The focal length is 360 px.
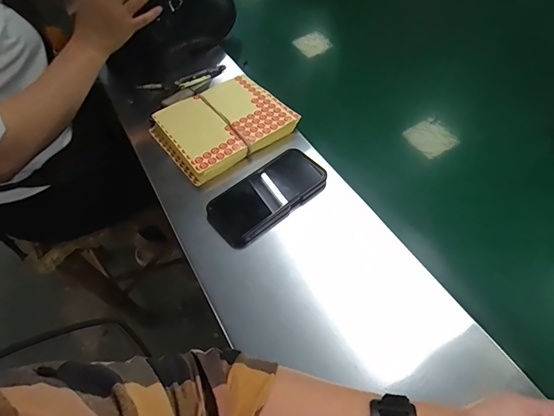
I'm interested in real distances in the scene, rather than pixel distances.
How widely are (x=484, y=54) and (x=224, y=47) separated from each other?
43.28 inches

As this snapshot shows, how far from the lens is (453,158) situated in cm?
158.3

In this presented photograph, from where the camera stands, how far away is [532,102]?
1.401 metres

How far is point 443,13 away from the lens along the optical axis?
1.274 meters

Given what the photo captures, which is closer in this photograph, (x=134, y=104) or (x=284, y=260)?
(x=134, y=104)

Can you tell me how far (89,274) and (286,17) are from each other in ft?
4.468

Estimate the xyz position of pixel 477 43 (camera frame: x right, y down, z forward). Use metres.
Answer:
(0.751, -0.617, 1.334)

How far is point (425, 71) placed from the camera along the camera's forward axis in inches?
54.47

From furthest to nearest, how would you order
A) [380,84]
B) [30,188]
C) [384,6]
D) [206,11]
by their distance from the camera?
[380,84] > [384,6] > [206,11] > [30,188]

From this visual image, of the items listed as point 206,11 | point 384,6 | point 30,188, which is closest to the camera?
point 30,188

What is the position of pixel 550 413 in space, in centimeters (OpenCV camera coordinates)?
(21.1, 15.8, 27.4)

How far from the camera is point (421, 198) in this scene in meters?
1.631

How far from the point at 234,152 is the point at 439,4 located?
115.3 centimetres

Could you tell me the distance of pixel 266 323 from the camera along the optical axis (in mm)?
812

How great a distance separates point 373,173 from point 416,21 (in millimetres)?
597

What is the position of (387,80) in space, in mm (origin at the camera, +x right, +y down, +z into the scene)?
(433, -498, 1391)

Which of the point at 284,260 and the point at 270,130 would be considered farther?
the point at 284,260

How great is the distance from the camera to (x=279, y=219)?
48.2 cm

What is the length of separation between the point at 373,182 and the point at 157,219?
103.9 centimetres

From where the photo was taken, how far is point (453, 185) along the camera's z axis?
5.254 ft

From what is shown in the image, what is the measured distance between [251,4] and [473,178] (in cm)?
123.2

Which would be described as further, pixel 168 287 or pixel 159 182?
pixel 168 287

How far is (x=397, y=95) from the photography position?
142.9 centimetres
